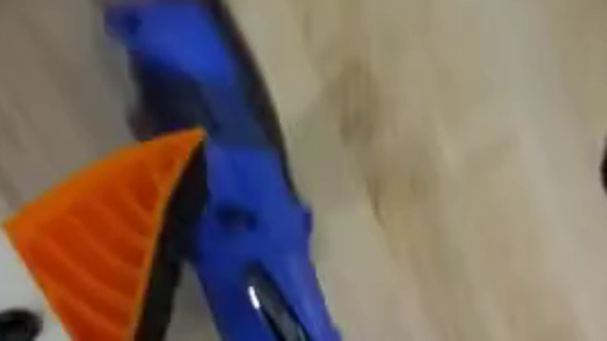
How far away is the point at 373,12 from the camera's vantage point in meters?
0.380

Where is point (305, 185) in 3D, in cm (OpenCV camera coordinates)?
(0.2, 0.7, 39.1)

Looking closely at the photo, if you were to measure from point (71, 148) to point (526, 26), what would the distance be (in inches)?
9.12

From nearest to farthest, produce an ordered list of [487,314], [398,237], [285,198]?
[285,198]
[398,237]
[487,314]

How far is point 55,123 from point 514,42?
0.228 metres

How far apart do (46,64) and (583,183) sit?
0.983ft

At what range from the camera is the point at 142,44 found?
30.6 centimetres

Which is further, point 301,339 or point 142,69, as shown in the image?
point 301,339

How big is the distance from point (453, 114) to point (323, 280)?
10.5cm

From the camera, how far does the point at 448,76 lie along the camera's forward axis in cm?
40.9

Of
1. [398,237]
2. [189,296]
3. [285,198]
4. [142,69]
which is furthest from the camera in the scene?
[398,237]

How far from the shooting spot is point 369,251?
1.368 ft

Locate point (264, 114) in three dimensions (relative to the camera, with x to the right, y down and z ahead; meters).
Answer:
(-0.015, -0.022, 0.333)

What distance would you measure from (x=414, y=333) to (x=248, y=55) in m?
0.193

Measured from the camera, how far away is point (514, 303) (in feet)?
1.543

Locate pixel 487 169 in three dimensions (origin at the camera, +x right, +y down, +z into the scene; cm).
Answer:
(9.8, -0.1, 43.6)

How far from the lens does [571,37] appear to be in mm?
436

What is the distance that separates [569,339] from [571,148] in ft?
0.400

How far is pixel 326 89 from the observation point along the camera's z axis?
1.252ft

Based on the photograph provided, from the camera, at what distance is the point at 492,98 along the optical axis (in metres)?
0.425

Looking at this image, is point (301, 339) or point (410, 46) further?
point (410, 46)

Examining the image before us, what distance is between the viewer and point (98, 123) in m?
0.342
